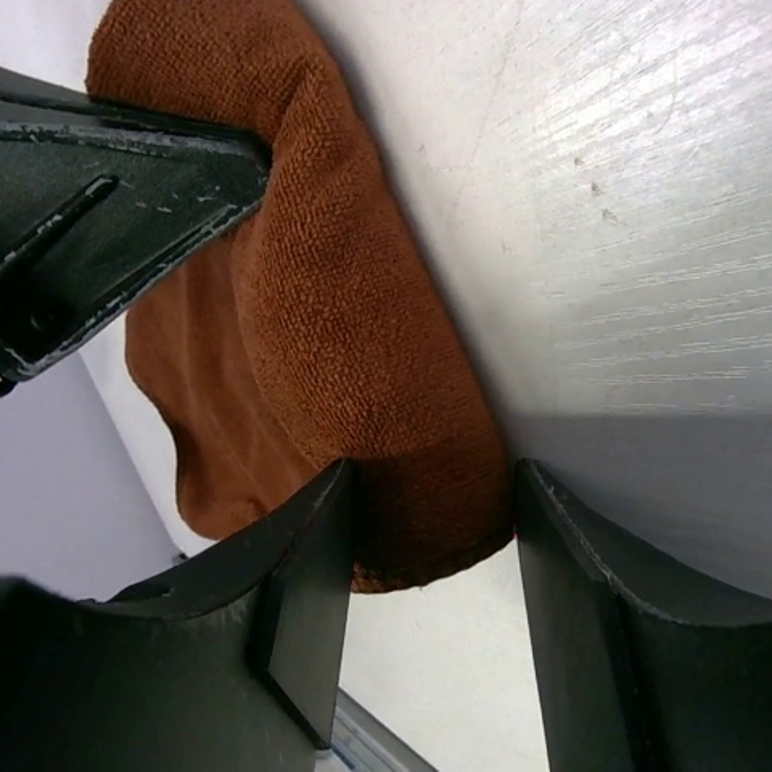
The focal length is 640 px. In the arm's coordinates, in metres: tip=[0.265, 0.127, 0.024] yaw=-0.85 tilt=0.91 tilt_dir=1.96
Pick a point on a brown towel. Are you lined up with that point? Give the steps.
Brown towel: at (298, 346)
Where the gripper would land if lowered straight down: (436, 472)
Offset right in the image ≈ -0.027 m
Offset up in the image ≈ 0.029 m
Image right, in the arm's axes = (cos(yaw), sin(yaw)) = (cos(-0.85), sin(-0.85)) = (0.660, -0.751)
Image up, in the arm's axes = (-sin(yaw), cos(yaw)) = (0.751, 0.660)
Move = offset right × image right + offset up × image up = -0.027 × (0.660, -0.751) + 0.029 × (0.751, 0.660) = (0.004, 0.039) m
New position = tip + move = (0.265, 0.127) + (0.004, 0.039) = (0.269, 0.166) m
Length of the move = √(0.004² + 0.039²) = 0.039 m
Lined up (within 0.02 m)? 0.039 ≥ 0.02, so no
